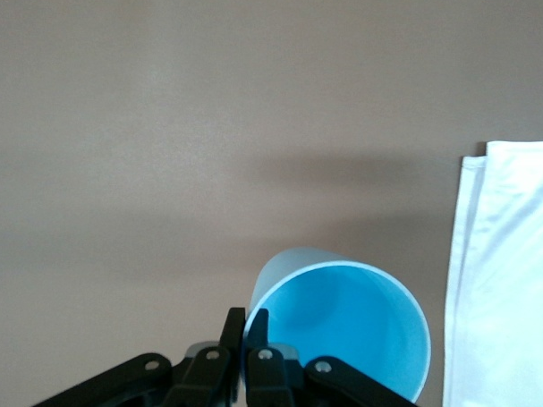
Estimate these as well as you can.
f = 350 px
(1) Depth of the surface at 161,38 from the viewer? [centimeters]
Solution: 32.4 cm
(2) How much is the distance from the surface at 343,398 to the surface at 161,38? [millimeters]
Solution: 334 mm
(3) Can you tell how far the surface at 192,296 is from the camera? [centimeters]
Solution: 35.3 cm
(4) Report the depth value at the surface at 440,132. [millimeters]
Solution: 330 mm
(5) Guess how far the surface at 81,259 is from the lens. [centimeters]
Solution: 35.0 cm
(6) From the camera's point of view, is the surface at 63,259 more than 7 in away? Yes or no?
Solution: Yes
